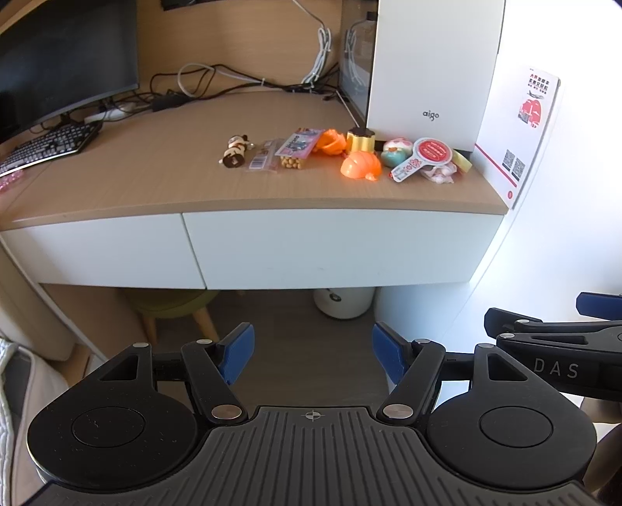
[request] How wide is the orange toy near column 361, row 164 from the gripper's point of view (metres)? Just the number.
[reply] 0.054
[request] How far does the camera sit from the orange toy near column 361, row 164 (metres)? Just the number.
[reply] 0.376
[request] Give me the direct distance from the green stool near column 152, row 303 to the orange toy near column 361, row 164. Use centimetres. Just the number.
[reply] 76.4
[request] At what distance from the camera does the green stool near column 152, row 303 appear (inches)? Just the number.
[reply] 32.5
